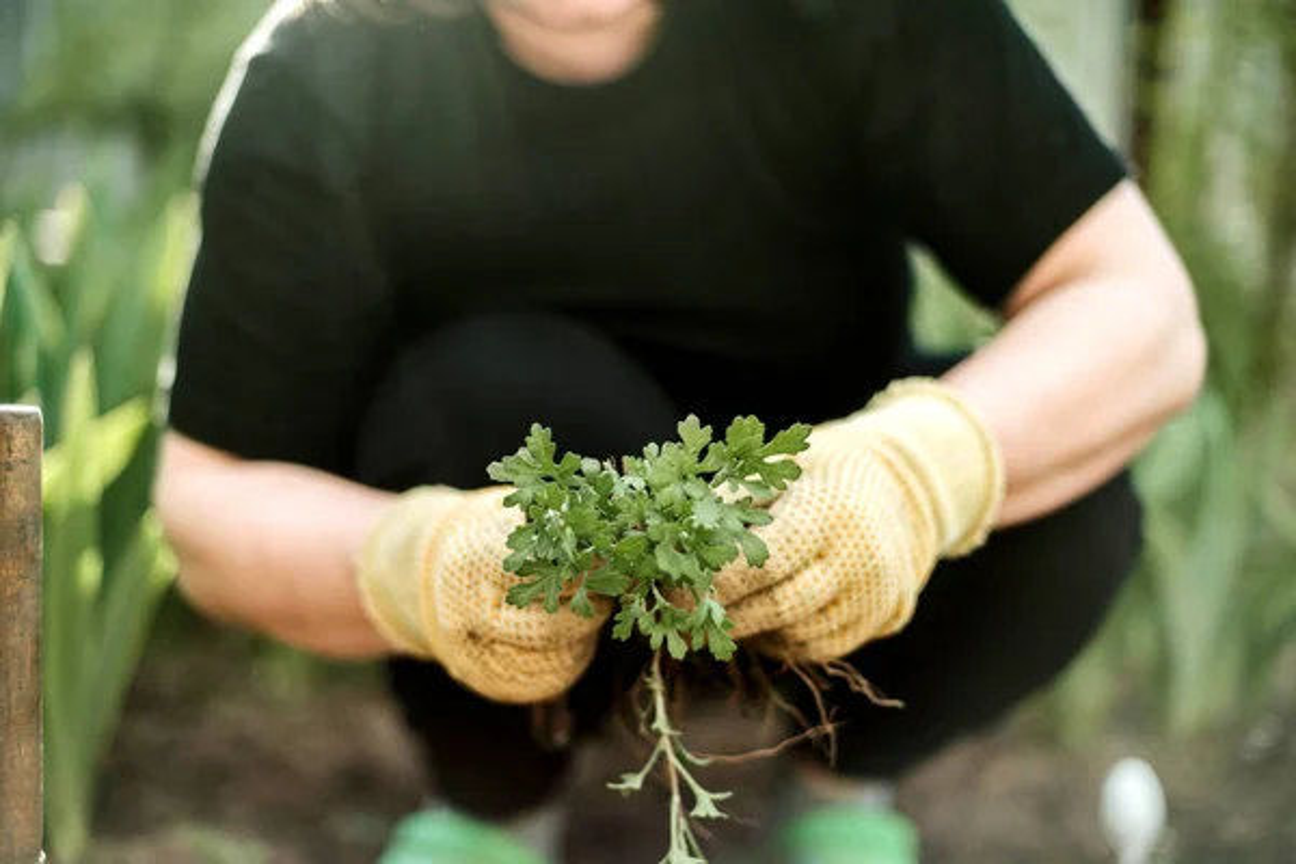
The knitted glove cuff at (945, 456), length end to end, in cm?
About 8.7 centimeters.

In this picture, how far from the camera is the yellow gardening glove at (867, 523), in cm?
About 104.9 centimeters.

